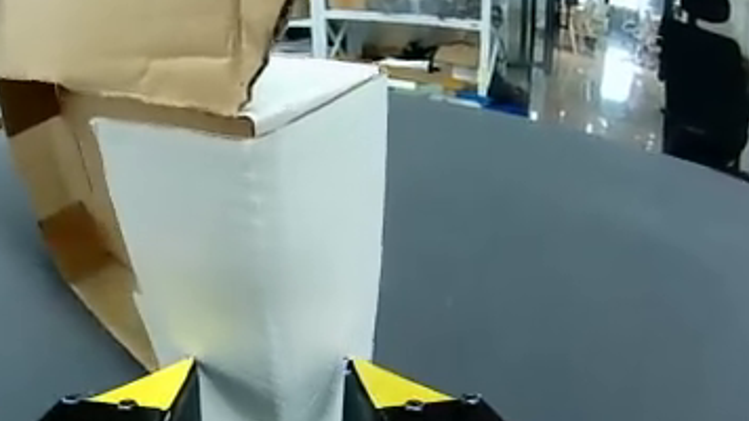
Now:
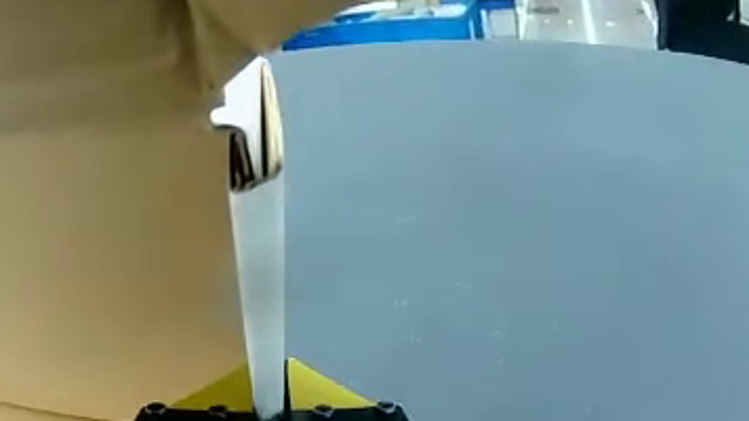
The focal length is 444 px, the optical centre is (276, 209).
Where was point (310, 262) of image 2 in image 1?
hidden
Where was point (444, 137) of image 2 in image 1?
[479, 184]
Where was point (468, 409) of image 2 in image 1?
[508, 406]
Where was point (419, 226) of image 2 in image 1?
[456, 247]
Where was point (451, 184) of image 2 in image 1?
[485, 221]
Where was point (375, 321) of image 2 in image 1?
[414, 316]
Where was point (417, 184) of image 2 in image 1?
[454, 214]
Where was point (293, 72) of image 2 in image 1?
hidden
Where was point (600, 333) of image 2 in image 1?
[622, 360]
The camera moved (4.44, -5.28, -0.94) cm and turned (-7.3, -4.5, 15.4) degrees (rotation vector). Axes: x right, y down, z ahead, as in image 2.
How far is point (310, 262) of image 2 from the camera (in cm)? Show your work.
Same point in image 1: hidden, so can't triangulate
Estimated depth ≈ 27.1 cm
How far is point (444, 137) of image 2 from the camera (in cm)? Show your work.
Same point in image 1: (479, 184)
Lens distortion: too large to triangulate
Estimated depth ≈ 32.5 cm
